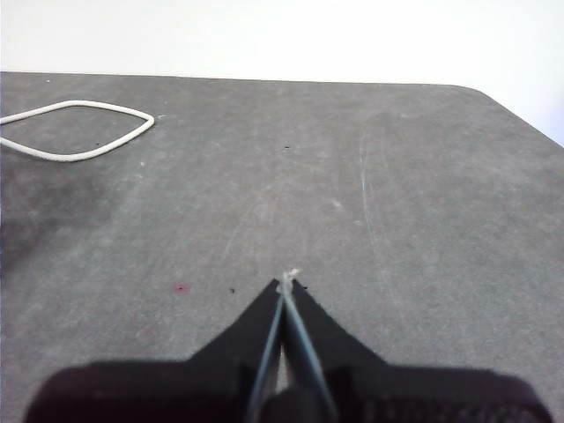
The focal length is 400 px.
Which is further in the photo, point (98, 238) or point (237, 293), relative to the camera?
point (98, 238)

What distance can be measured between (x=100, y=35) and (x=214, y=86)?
0.673ft

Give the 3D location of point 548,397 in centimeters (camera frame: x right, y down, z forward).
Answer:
(15.1, 11.0, 23.1)

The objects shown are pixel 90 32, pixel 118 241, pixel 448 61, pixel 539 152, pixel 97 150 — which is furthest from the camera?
pixel 448 61

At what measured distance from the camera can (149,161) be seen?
17.56 inches

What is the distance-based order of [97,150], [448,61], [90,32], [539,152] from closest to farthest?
1. [97,150]
2. [539,152]
3. [90,32]
4. [448,61]

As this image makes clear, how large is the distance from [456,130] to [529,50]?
28.7 centimetres

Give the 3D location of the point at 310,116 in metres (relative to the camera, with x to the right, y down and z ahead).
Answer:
(0.032, -0.139, 0.592)

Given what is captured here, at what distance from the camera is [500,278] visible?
314 mm

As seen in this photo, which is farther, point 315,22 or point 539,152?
point 315,22

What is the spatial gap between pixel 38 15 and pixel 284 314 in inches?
29.82

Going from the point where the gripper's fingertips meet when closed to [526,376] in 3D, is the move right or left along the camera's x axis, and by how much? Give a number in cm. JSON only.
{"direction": "right", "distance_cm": 14.4}

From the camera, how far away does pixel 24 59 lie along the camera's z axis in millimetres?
686

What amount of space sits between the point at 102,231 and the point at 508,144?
1.657 feet

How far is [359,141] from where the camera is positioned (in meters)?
0.521

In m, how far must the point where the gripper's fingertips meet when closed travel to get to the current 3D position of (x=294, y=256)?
0.191

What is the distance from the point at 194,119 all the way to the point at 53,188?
221mm

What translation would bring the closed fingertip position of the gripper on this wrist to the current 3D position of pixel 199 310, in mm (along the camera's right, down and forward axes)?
(-61, 43, 138)

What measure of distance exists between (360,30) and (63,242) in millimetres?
577

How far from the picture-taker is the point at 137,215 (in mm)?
358

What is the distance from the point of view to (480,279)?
31.2 centimetres

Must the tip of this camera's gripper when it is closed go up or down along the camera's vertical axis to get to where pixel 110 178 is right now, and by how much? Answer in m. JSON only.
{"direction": "up", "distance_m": 0.058}

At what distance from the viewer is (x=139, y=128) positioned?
502 mm

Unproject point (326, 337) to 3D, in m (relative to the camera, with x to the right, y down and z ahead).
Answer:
(0.008, 0.029, 0.090)

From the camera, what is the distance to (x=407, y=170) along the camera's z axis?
0.459m

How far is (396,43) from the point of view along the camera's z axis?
0.696m

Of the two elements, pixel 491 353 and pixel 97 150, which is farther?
pixel 97 150
